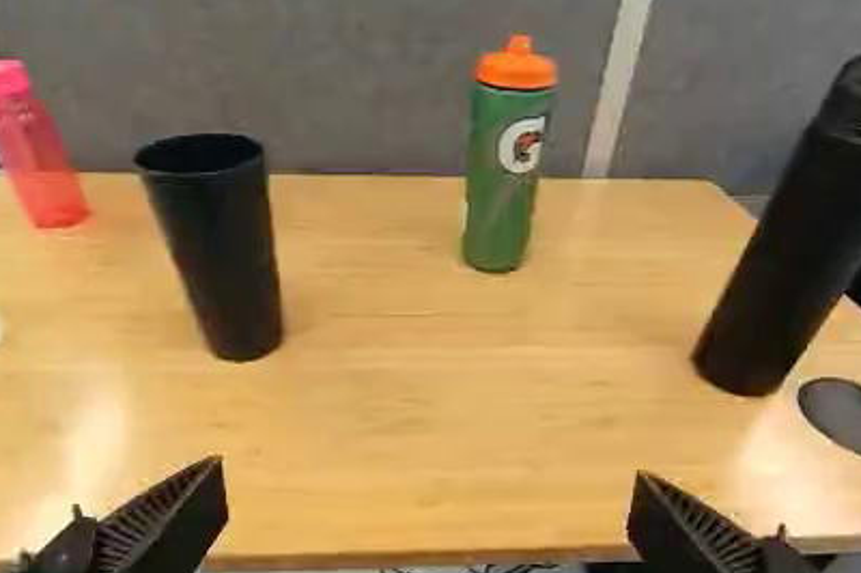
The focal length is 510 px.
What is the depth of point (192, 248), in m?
0.362
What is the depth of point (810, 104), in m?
0.762
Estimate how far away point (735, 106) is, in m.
0.763
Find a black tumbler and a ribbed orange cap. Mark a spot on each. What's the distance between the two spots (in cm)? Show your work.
Black tumbler: pixel (203, 179), depth ≈ 32.6 cm
Ribbed orange cap: pixel (509, 70), depth ≈ 44.6 cm
Difference across the image ≈ 25.7 cm
Depth difference = 44.6 - 32.6 = 12.0 cm
Distance = √(difference across the image² + depth difference²) = √(25.7² + 12.0²) = 28.4 cm
